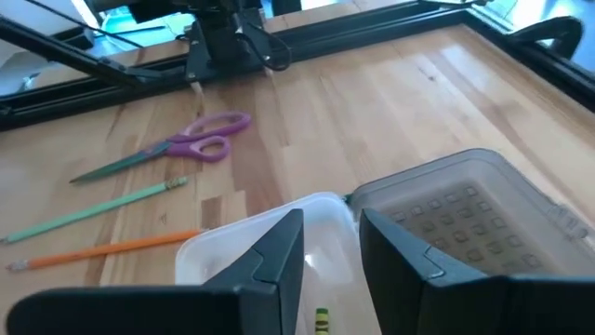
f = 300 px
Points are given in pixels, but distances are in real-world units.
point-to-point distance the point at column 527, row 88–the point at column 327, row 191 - 10 in.
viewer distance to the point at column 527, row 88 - 13 in.
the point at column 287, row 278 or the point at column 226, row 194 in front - The point at column 287, row 278.
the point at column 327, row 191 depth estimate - 11 in.
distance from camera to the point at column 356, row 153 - 12 in.
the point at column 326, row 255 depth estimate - 10 in.
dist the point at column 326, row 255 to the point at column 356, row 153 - 5 in.
